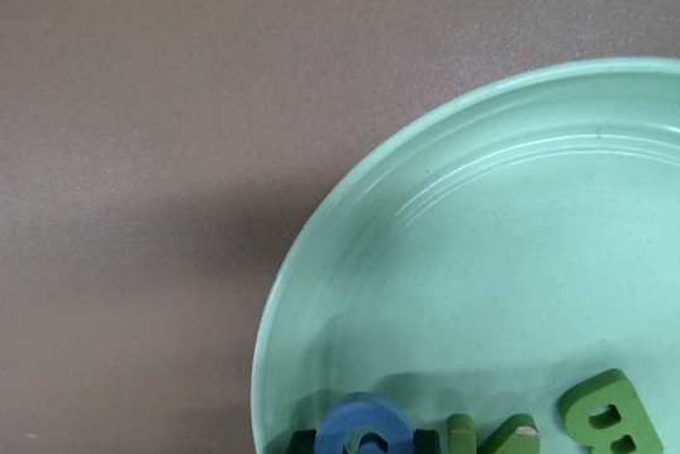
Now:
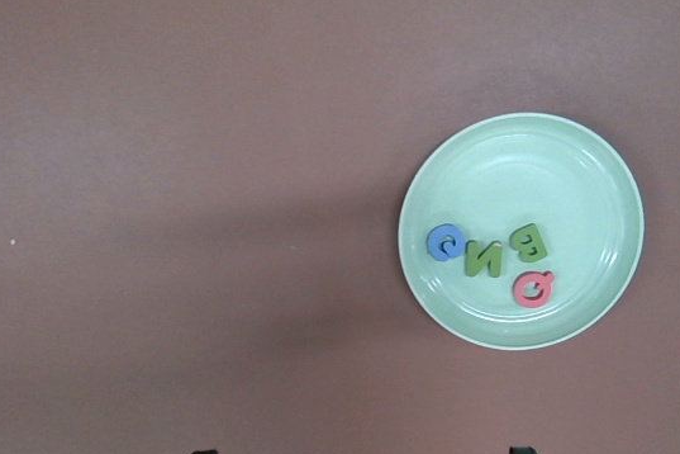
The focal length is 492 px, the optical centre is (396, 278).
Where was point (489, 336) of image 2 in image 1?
out of view
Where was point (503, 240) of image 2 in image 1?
[540, 414]
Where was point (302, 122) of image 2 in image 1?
out of view
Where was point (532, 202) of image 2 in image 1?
[616, 315]
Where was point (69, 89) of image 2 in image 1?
out of view
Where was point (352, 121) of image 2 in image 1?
[122, 127]
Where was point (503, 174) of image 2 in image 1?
[532, 245]
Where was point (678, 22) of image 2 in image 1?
out of view
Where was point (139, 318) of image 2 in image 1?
out of view
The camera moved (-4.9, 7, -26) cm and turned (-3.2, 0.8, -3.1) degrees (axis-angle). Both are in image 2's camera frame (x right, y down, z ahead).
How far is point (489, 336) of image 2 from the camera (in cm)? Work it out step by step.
Match in image 1: out of view, so can't triangulate
Depth ≈ 43.3 cm
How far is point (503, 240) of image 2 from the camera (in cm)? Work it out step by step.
Match in image 1: (540, 414)
Lens distortion: small
With the camera's turn undone = (540, 414) rotated by (3.2, -0.8, 3.1) degrees = (524, 392)
Shift in y = 392 − 240 = 152 px
Pixels from centre = 392 − 278 = 114 px
Depth = (focal length × move down − pixels from centre × move ahead) / shift = (492 × 7 − 114 × (-26)) / 152 = (3444 − (-2964)) / 152 = 6408 / 152 = 42.2 cm
